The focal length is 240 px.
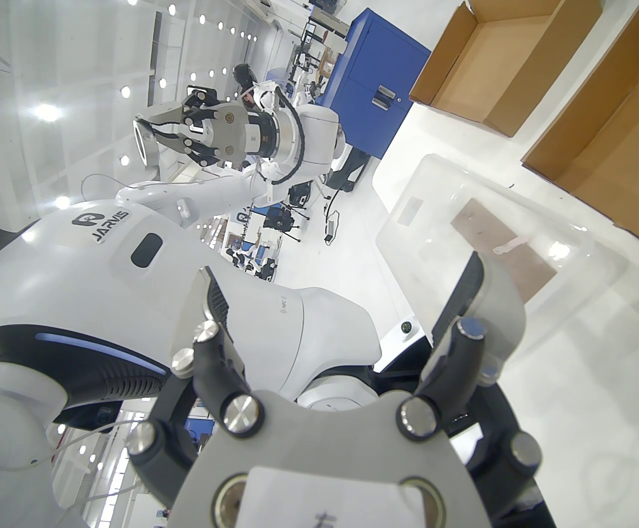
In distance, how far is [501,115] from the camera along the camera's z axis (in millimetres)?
351

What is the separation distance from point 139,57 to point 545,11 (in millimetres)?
5992

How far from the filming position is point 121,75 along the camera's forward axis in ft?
12.063

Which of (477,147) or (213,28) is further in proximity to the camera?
(213,28)

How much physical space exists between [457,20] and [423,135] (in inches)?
10.09

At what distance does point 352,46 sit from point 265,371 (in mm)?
1619

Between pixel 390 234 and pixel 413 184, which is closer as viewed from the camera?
pixel 413 184

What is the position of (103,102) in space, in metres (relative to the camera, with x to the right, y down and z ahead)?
(-3.687, -2.504, 3.535)

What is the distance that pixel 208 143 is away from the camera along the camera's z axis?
0.959 feet

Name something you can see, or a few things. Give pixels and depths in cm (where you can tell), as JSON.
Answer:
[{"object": "bin", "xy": [434, 200], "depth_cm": 46.7}, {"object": "ring", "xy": [145, 140]}]

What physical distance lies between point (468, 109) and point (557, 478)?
58.8 cm

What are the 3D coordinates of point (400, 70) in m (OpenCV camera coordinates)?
(0.409, -1.023, 1.288)

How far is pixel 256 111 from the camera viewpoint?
0.317m

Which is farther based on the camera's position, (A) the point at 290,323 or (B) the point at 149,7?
(B) the point at 149,7

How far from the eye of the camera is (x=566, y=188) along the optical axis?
285 millimetres

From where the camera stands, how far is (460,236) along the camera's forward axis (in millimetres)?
418

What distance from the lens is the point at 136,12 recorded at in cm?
339.3

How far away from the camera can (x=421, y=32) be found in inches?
90.29
